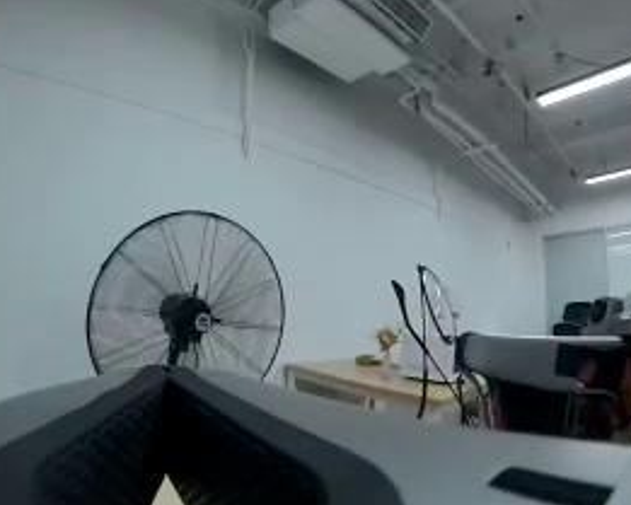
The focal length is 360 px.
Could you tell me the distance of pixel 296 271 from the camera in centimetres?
250.4

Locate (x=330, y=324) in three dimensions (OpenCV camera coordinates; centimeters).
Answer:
(11.2, 51.7, 273.4)

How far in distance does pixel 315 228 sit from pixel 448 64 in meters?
2.32

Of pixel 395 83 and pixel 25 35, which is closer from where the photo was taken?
pixel 25 35

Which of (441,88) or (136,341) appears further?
(441,88)

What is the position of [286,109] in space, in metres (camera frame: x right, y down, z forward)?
(-0.163, -1.012, 2.512)

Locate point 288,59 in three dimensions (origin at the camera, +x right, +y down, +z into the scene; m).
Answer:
(-0.122, -1.459, 2.575)

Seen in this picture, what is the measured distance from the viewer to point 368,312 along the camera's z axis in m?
3.05

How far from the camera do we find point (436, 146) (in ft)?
13.70

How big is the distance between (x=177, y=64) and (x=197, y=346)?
1.65m

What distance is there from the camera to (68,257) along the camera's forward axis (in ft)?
4.69

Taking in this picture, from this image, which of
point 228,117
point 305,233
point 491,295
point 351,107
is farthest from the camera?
point 491,295

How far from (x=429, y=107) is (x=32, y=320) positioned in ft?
11.28

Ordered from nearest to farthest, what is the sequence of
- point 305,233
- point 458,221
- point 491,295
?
point 305,233 < point 458,221 < point 491,295

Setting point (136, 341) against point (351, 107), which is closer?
point (136, 341)

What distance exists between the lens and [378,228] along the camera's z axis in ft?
10.38

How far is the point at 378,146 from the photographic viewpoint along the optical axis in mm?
3275

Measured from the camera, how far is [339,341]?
2.81 metres

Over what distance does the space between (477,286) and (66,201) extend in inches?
179.97

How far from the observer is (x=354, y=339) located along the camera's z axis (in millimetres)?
2926

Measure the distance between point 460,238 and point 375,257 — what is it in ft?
5.69

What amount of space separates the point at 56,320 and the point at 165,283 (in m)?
0.69

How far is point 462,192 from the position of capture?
14.885 feet
